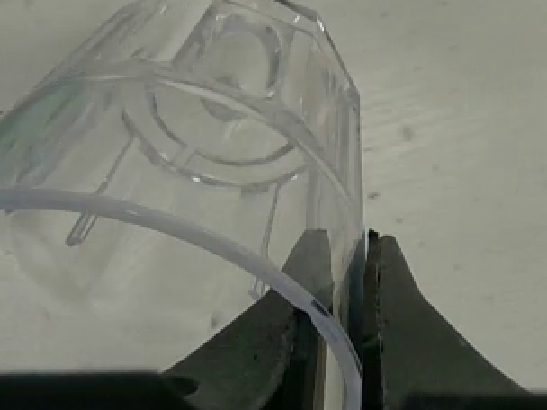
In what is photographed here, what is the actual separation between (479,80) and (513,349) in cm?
13.3

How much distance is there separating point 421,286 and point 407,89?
0.09 m

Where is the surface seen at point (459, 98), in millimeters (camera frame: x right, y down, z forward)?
(77, -44, 282)

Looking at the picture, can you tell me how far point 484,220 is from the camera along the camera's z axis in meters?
0.30

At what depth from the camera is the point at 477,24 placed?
0.27 m

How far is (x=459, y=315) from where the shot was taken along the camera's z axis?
0.32 metres

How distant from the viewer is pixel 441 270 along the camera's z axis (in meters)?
0.31

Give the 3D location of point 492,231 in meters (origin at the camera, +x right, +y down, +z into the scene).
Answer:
(0.097, 0.012, 0.304)

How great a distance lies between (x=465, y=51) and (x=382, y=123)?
45 millimetres

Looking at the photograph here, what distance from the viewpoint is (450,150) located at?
0.29 meters

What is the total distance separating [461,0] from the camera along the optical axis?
0.27 metres

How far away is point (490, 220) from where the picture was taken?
0.990ft

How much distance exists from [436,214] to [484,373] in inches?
8.77

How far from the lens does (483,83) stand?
0.922 ft

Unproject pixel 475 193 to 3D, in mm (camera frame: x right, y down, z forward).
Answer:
(88, -5, 297)

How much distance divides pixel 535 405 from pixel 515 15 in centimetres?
27.0

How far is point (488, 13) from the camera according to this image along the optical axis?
0.27 m
